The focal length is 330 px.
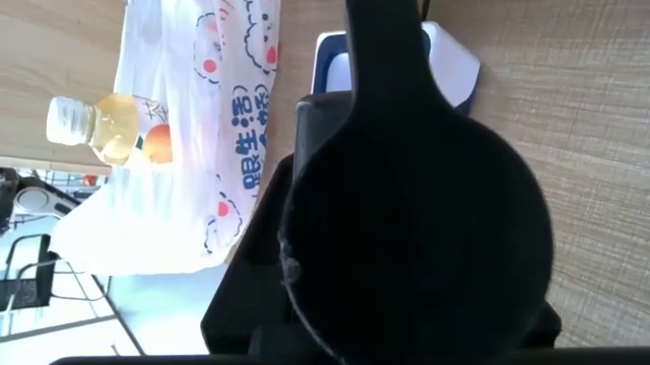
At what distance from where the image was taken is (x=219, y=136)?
314mm

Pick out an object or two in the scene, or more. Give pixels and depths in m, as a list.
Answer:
- scanner [452,63]: 0.197 m
- bag [219,152]: 0.314 m

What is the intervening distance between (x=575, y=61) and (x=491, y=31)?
0.190ft

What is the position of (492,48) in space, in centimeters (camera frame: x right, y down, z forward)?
(11.6, -9.2, 22.8)

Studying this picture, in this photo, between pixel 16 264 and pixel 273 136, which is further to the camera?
pixel 16 264

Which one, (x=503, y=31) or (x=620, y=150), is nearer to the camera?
(x=620, y=150)

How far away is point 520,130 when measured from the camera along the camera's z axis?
0.688ft

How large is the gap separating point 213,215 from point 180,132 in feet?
0.28

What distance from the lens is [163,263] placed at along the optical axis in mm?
297

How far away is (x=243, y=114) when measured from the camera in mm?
330

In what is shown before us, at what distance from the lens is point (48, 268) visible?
2424 mm

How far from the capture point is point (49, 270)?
2.42 meters

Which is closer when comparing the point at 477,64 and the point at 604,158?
the point at 604,158

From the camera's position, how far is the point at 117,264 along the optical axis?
295 mm

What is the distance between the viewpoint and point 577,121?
0.19 metres

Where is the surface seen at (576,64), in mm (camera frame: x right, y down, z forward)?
(149, -69, 195)

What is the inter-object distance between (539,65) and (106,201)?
439 millimetres

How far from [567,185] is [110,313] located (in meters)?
3.00
